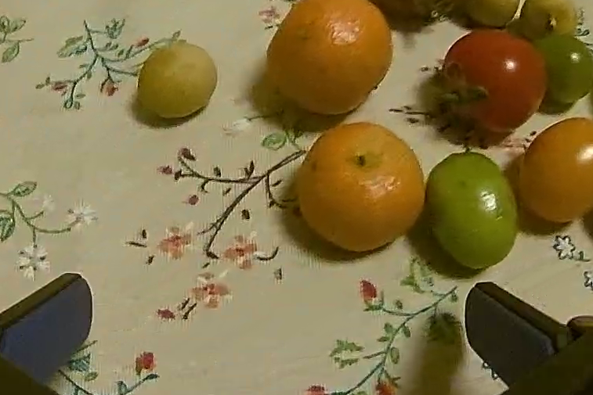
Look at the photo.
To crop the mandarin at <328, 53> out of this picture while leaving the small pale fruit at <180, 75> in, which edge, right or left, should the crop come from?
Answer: Right
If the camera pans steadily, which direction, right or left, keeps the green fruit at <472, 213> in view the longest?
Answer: Right
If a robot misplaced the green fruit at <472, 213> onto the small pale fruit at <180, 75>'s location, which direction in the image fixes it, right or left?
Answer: Right
